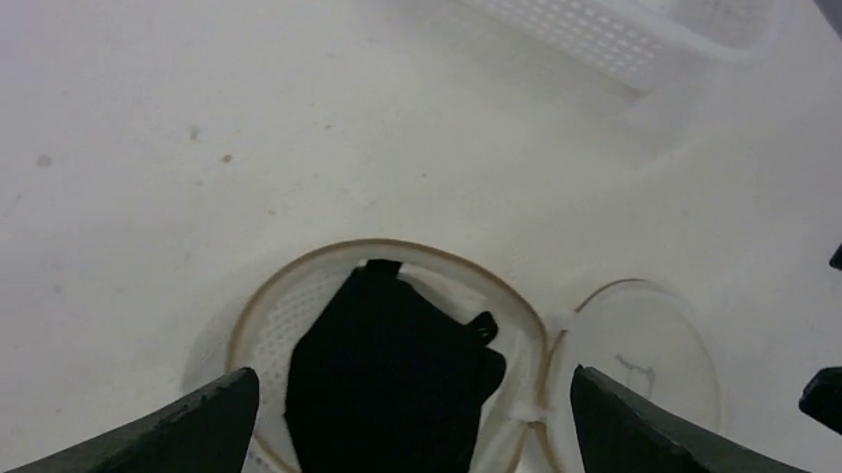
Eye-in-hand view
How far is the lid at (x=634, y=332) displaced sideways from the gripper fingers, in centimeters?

right by 14.1

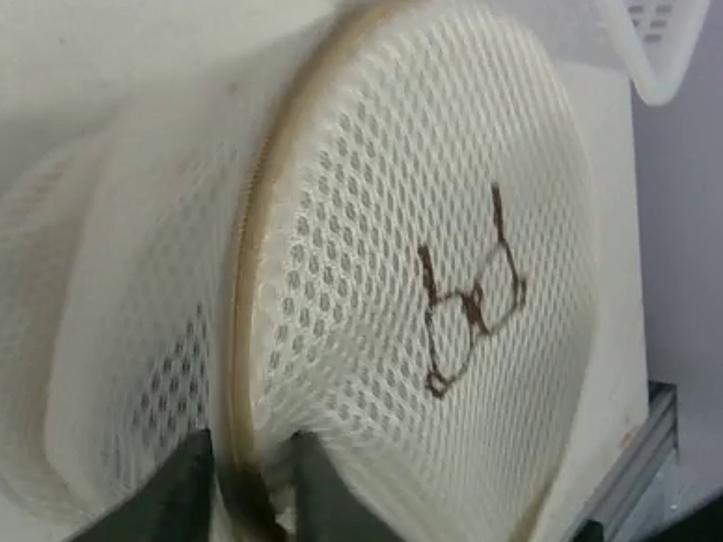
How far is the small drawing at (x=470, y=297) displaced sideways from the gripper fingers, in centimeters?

right by 5.1

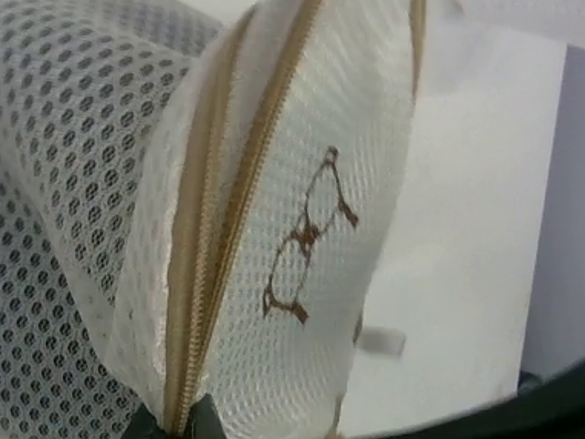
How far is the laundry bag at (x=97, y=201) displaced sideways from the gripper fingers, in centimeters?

left by 1.9

